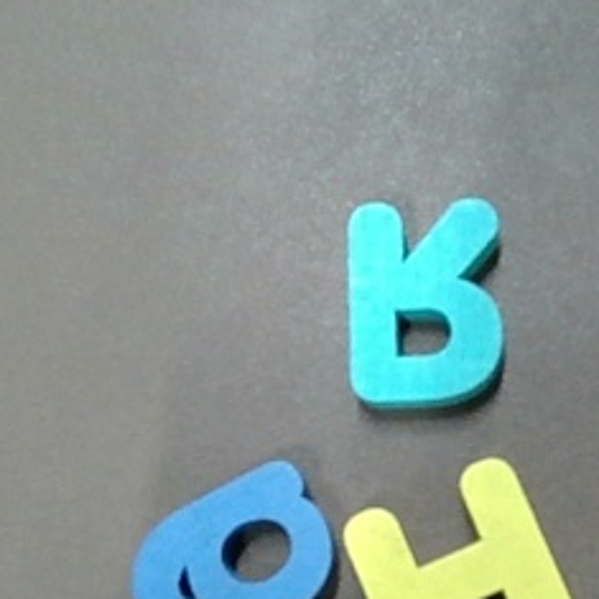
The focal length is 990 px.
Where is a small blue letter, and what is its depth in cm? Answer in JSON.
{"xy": [426, 286], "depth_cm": 16.3}
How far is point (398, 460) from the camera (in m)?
0.167
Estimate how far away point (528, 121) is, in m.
0.177
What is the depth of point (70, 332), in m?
0.174
